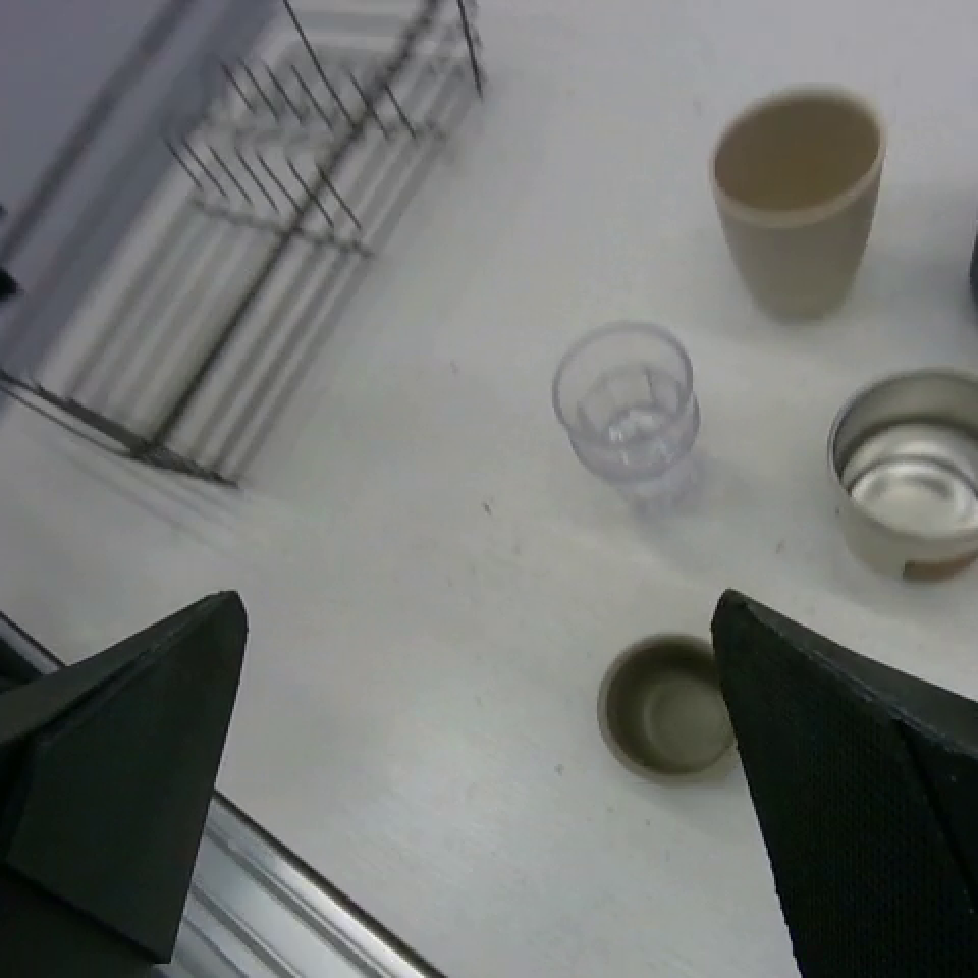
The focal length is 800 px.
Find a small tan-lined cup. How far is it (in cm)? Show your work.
Location: (797, 161)
Edge pixels: (797, 88), (797, 318)
Size in the image = 318 - 88 = 230 px
Actual size ≈ 11.4 cm
Depth = focal length · actual size / size in the image = 800 · 11.4 / 230 = 39.7 cm
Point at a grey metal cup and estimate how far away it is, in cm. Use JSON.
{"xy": [934, 453], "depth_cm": 38.4}
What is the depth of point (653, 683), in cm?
38.8
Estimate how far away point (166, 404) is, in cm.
61.8
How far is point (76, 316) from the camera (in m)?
0.720
